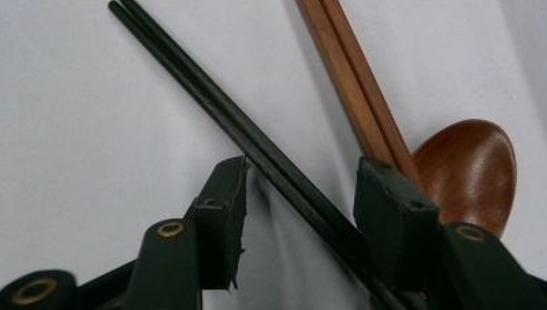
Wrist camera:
Operator: Is the point at (28, 232) more distant from the camera than 5.9 centimetres? (Y/N)
Robot: Y
Operator: How far away does the wooden spoon seen at (472, 171) sit from the point where this was shot?
Robot: 10.1 centimetres
Operator: Say the depth of the point at (95, 179).
Robot: 10.1 centimetres
